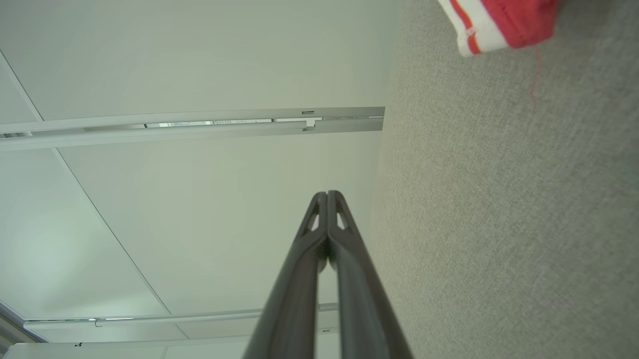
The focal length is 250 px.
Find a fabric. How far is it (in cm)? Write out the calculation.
Position in the image: (497, 24)
Edges: (455, 28), (553, 28)
Size in the image = 553 − 455 = 98 px
Actual size ≈ 3.9 cm
Depth = focal length × actual size ÷ size in the image = 250 × 3.9 ÷ 98 = 9.9 cm
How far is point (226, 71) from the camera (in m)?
0.559
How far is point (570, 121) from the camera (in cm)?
11.2
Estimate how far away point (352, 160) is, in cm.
68.6
